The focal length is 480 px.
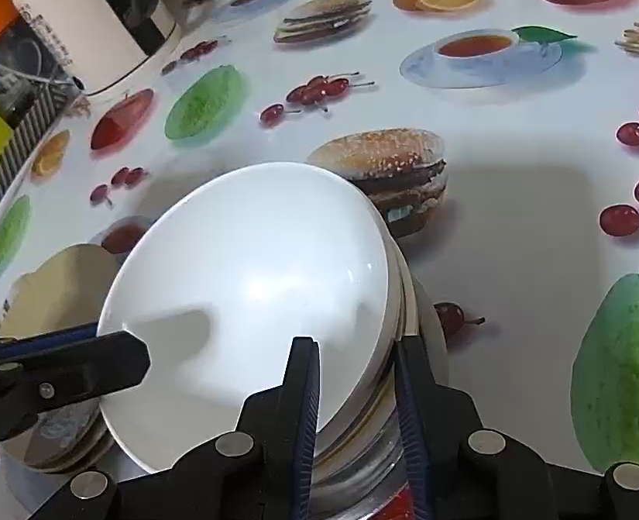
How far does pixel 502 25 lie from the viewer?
294 mm

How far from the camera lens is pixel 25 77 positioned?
568mm

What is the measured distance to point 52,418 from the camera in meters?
0.238

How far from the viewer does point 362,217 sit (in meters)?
0.145

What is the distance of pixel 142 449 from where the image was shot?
0.138 meters

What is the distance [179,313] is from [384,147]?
15.9 centimetres

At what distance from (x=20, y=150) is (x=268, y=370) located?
53.9cm

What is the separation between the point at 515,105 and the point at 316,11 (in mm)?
243

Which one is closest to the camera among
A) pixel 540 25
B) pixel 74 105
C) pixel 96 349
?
pixel 96 349

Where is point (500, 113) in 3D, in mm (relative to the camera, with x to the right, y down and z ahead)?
(105, -85, 254)

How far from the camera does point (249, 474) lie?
0.252 ft

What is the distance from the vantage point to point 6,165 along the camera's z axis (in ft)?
1.663

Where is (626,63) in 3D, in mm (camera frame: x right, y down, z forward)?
(190, -120, 232)

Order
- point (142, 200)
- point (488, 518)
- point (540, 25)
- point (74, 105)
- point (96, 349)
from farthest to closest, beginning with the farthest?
point (74, 105) > point (142, 200) > point (540, 25) > point (96, 349) > point (488, 518)

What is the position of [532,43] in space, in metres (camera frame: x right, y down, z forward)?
(0.142, -0.145, 0.273)

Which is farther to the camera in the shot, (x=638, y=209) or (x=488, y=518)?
(x=638, y=209)

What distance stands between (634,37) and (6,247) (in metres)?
0.587

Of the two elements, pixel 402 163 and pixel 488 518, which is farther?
pixel 402 163

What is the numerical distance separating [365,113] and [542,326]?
0.181m

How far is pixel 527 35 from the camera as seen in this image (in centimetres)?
27.9

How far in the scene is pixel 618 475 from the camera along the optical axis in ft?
0.206

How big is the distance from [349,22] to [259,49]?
87mm

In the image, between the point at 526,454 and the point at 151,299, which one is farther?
the point at 151,299
